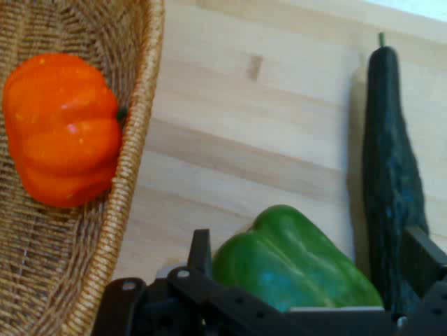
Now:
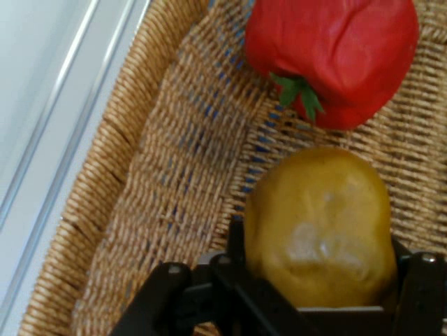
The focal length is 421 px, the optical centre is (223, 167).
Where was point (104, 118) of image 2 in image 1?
out of view
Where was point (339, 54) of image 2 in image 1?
out of view
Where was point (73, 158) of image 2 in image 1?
out of view
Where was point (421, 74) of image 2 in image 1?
[3, 18]
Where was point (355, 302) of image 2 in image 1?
out of view
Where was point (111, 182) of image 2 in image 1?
out of view
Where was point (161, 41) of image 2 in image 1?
out of view
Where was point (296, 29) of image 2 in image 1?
out of view
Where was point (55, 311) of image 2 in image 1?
out of view
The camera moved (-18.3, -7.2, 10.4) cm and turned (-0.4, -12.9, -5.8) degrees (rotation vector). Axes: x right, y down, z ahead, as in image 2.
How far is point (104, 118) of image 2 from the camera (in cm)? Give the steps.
Match in image 1: out of view, so can't triangulate
Depth ≈ 17.8 cm
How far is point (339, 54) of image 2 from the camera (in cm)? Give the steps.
Match in image 1: out of view, so can't triangulate
Depth ≈ 17.6 cm
